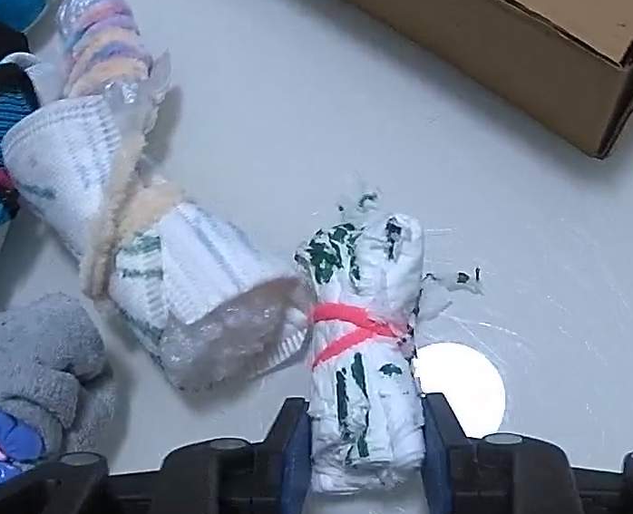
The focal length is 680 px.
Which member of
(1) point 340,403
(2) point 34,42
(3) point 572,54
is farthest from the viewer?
(2) point 34,42

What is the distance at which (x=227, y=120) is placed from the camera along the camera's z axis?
20.9cm

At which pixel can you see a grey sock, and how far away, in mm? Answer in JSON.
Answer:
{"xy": [24, 383], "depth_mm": 144}

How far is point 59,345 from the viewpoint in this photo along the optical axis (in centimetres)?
15.3

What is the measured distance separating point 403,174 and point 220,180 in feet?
0.18

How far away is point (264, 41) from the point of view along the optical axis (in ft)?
0.72

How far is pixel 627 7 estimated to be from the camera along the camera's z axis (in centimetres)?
20.1

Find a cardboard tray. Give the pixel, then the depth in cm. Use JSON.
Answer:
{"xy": [460, 3], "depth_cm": 17.0}

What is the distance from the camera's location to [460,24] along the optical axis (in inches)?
7.04

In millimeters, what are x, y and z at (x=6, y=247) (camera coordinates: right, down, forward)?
(-103, -3, 205)

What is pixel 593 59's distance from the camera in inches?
5.84

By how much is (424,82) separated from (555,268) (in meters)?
0.07

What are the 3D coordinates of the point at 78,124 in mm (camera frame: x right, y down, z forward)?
(-63, -35, 167)

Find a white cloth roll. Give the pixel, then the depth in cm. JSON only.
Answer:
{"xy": [180, 266], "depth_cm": 15.6}

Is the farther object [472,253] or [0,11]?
[0,11]

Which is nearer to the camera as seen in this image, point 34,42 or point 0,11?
point 0,11

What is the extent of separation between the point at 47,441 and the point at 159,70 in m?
0.12

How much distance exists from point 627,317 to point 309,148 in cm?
10.4

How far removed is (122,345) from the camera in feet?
0.61

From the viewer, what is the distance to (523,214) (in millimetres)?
182
